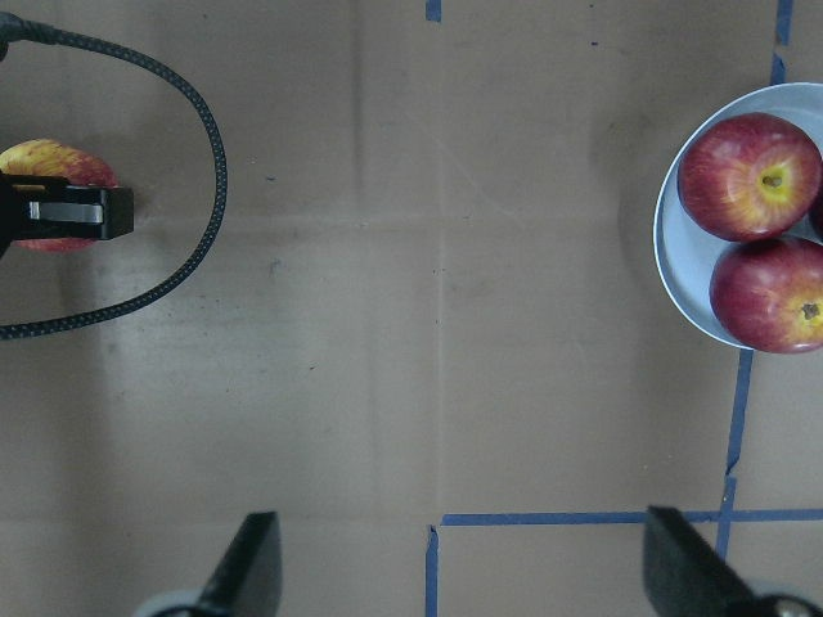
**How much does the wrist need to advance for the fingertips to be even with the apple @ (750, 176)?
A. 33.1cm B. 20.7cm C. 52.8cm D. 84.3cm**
B.

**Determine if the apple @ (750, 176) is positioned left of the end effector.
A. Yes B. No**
B.

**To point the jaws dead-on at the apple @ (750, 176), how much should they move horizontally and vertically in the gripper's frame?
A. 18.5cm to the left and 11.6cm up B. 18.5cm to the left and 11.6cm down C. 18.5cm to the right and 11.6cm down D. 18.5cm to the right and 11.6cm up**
D.

